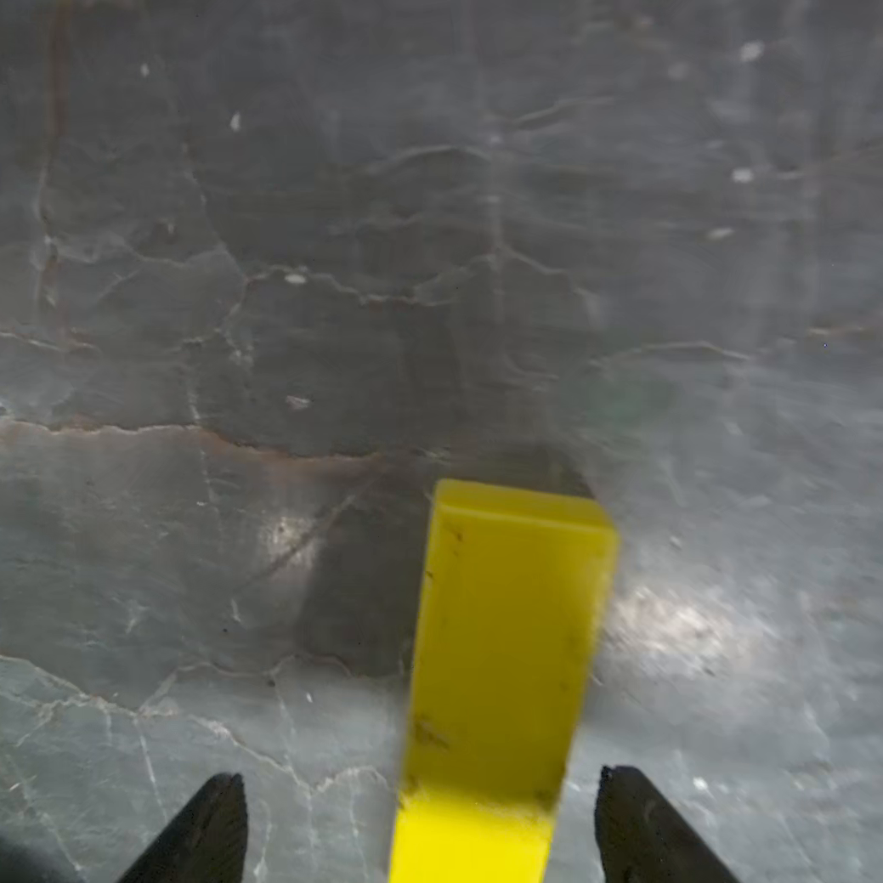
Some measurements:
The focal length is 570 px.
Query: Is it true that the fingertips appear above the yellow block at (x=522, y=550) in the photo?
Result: No
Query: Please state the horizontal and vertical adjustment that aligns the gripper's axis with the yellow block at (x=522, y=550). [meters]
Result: Right 0.015 m; up 0.042 m
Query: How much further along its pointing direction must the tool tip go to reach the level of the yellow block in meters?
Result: 0.011 m
